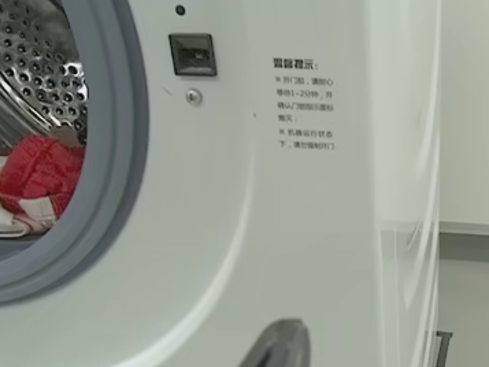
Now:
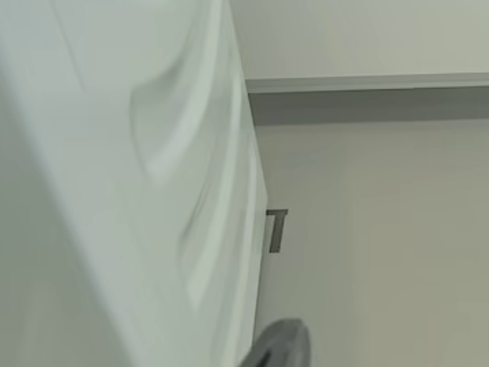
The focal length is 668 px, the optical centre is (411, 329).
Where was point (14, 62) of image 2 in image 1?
[380, 235]
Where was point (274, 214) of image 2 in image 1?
[441, 335]
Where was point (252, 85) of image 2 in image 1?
[441, 226]
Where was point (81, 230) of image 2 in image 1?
[383, 342]
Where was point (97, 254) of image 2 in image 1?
[386, 359]
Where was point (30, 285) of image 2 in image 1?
out of view
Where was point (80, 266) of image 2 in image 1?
[374, 366]
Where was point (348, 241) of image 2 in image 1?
out of view
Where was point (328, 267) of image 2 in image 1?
out of view
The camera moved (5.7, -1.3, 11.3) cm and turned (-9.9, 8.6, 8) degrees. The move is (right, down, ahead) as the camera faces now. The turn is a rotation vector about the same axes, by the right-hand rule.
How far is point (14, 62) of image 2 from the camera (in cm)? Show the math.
In image 1: (380, 235)
Lens distortion: small
With the camera's turn undone = (380, 235) rotated by (9.9, -8.6, -8) degrees = (253, 123)
Disparity in x = 253 − 14 = 239 px
Pixels from centre = 253 − 411 = -158 px
Depth = (focal length × move right − pixels from centre × move ahead) / disparity = (668 × 5.7 − (-158) × 11.3) / 239 = (3807.6 − (-1785.4)) / 239 = 5593 / 239 = 23.4 cm
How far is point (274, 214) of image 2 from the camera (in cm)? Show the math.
In image 1: (441, 335)
Lens distortion: small
With the camera's turn undone = (441, 335) rotated by (9.9, -8.6, -8) degrees = (333, 221)
Disparity in x = 333 − 274 = 59 px
Pixels from centre = 333 − 411 = -78 px
Depth = (focal length × move right − pixels from centre × move ahead) / disparity = (668 × 5.7 − (-78) × 11.3) / 59 = (3807.6 − (-881.4)) / 59 = 4689 / 59 = 79.5 cm
